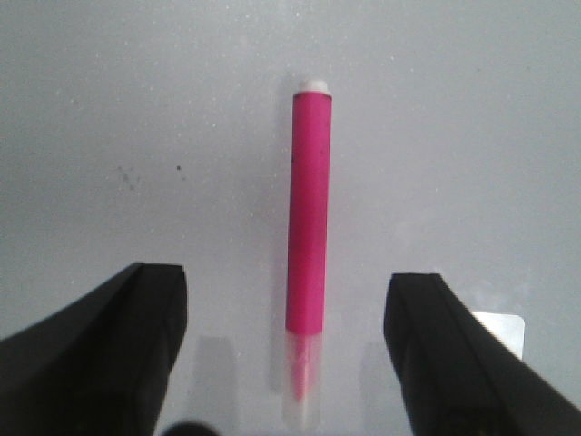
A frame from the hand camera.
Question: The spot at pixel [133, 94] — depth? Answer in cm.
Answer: 18.5 centimetres, roughly.

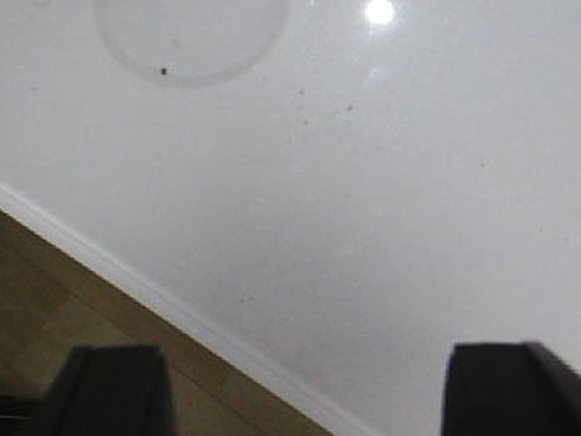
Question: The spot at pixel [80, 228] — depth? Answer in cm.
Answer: 35.2 centimetres, roughly.

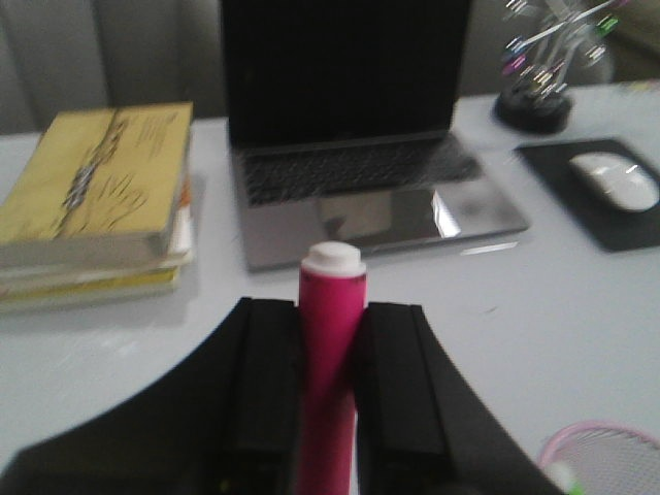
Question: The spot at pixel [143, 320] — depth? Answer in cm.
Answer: 42.8 centimetres, roughly.

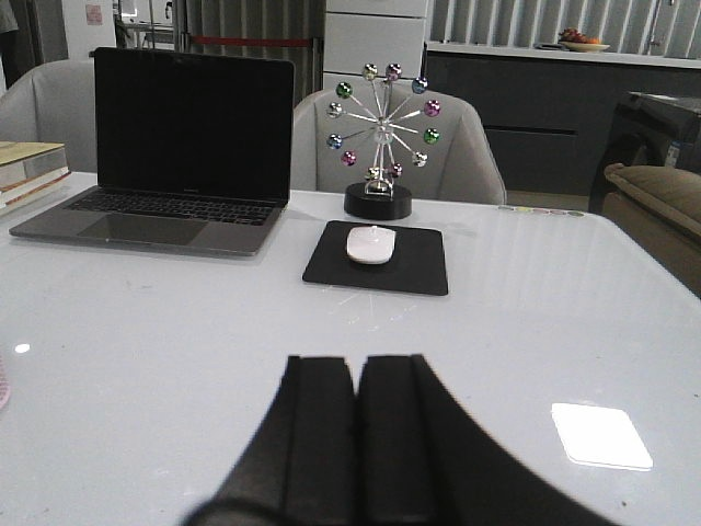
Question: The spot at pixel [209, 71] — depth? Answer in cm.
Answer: 78.3 centimetres, roughly.

